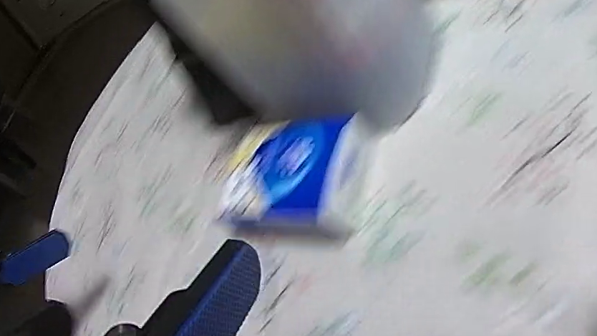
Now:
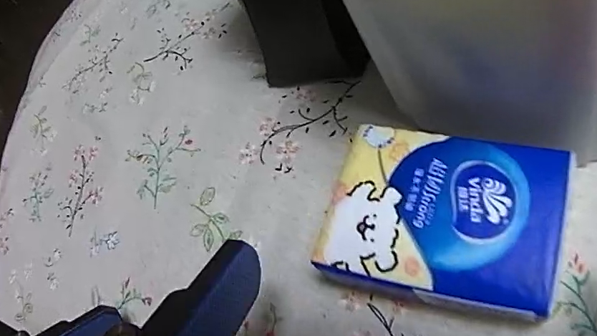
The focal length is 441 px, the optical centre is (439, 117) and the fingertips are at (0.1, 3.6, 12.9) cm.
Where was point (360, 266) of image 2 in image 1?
[232, 213]
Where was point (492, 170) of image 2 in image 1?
[305, 137]
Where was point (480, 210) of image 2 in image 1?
[290, 162]
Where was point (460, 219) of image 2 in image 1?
[279, 171]
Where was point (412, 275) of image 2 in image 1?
[254, 214]
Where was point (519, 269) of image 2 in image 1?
[307, 193]
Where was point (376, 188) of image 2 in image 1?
[242, 167]
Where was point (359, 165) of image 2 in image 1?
[238, 157]
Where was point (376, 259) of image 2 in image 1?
[236, 208]
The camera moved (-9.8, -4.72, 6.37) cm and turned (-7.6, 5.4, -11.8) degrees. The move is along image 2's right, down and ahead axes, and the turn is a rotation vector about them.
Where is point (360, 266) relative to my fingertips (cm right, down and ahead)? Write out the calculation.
Same point in image 1: (232, 213)
Lens distortion: too large to triangulate
Estimated depth: about 12.3 cm
Right of the camera: about -2.3 cm
Down from the camera: about 4.4 cm
From the fingertips = (right, down, depth) - fingertips = (-2.3, 4.4, 12.3) - (0.1, 3.6, 12.9) = (-2.4, 0.8, -0.6) cm
Is that point where the fingertips would close? maybe
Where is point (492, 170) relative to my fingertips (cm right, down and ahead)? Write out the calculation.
Same point in image 1: (305, 137)
Lens distortion: small
Without the rotation = (305, 137) rotated by (7.6, -5.4, 11.8) degrees = (262, 45)
Parallax in x = 262 - 492 = -230 px
Pixels from centre = 262 - 439 = -177 px
Depth = (focal length * move right - pixels from centre * move ahead) / parallax = (441 * (-9.8) - (-177) * 6.37) / (-230) = (-4321.8 - (-1127.49)) / (-230) = -3194.31 / (-230) = 13.9 cm
Right of the camera = (x - centre x) * depth / focal length = (492 - 439) * 13.9 / 441 = 1.7 cm
Down from the camera = (y - centre y) * depth / focal length = (170 - 117) * 13.9 / 441 = 1.7 cm
From the fingertips = (right, down, depth) - fingertips = (1.7, 1.7, 13.9) - (0.1, 3.6, 12.9) = (1.6, -1.9, 1.0) cm
Is that point where the fingertips would close? maybe
